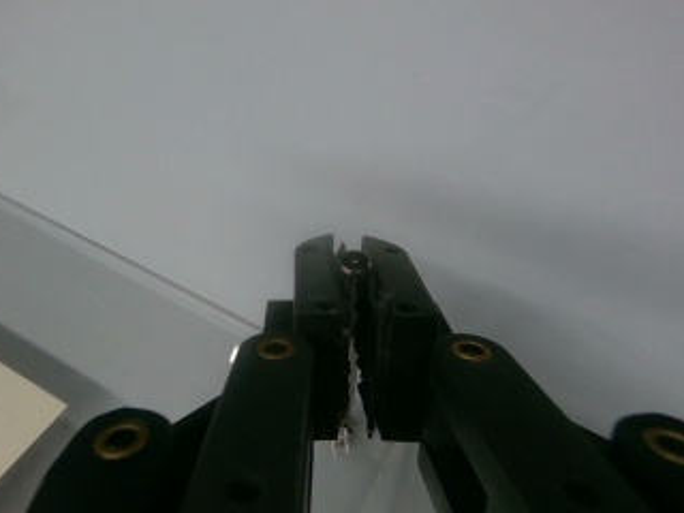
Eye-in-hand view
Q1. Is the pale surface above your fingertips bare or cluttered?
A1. Bare

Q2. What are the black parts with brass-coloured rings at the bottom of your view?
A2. Your gripper's fingers and linkages

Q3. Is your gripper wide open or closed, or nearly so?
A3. Nearly closed

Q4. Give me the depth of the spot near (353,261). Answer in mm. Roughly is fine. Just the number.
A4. 97

